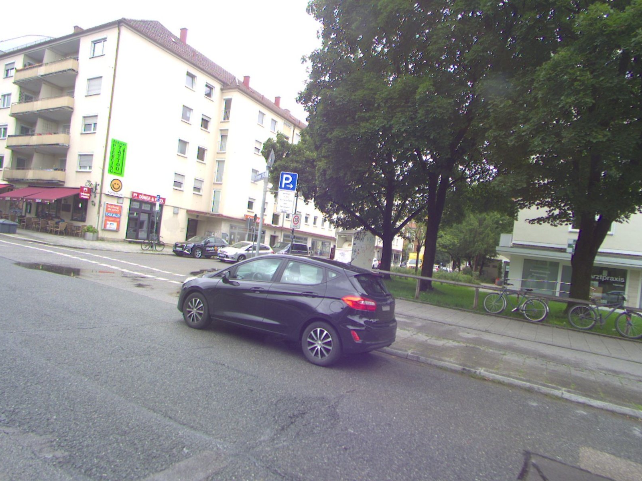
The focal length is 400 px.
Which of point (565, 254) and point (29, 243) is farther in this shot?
point (565, 254)

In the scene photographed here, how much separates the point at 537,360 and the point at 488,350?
847 millimetres

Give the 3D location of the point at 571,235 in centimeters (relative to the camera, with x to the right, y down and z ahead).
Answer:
(1507, -27, 2380)

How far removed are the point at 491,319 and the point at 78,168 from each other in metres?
30.4

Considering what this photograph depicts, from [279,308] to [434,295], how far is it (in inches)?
410

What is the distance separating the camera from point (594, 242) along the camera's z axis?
40.3ft

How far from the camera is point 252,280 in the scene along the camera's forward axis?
265 inches

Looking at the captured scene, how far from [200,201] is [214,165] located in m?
3.54

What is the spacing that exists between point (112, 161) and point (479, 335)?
90.4ft

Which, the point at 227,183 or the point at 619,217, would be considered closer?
the point at 619,217

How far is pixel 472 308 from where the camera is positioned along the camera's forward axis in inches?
493

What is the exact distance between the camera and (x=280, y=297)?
232 inches

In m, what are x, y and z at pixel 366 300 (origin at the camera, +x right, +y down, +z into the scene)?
(0.64, 0.81, 5.51)

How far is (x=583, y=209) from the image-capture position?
11279 millimetres

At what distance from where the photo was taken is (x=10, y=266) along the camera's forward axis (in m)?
11.6

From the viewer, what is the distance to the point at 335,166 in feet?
42.6

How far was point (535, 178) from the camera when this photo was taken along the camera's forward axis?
9964 mm

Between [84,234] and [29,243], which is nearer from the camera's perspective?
[29,243]

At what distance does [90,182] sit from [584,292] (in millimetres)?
30184

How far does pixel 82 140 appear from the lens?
1163 inches

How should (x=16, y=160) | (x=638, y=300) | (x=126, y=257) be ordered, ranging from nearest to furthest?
(x=126, y=257) < (x=638, y=300) < (x=16, y=160)

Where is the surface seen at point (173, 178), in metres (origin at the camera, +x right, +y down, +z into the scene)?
(-12.12, -4.84, 32.66)

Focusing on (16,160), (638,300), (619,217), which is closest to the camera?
(619,217)
